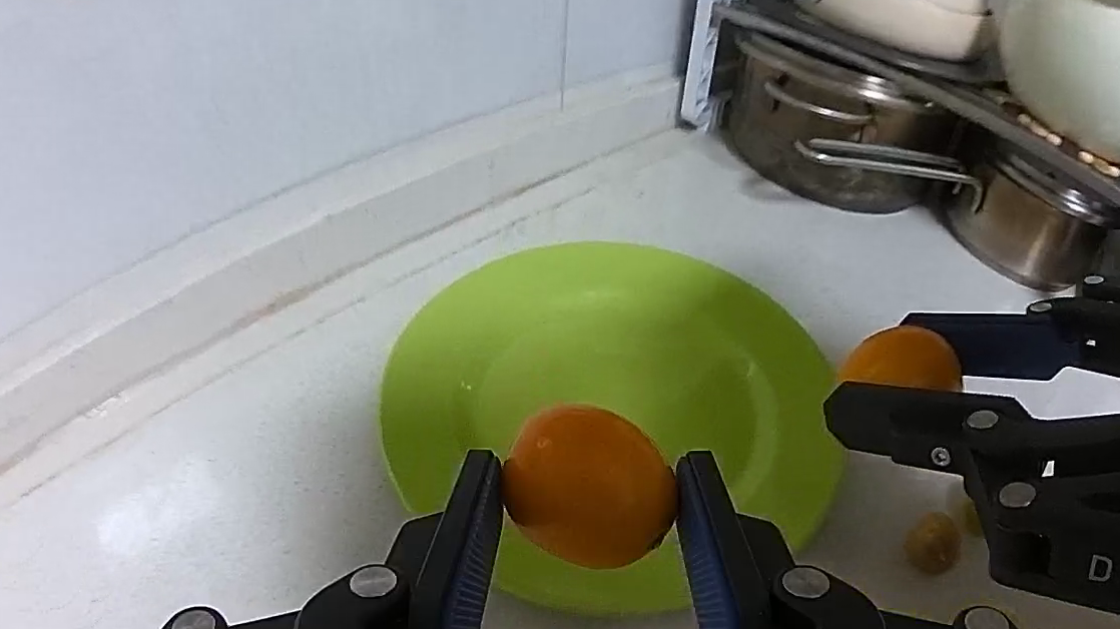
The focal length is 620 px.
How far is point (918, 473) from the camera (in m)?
0.27
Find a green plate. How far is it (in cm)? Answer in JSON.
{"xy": [436, 373], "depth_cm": 28.6}
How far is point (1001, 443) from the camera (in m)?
0.10
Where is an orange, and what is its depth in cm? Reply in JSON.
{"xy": [591, 485], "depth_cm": 10.4}
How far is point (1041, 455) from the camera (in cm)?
9.1
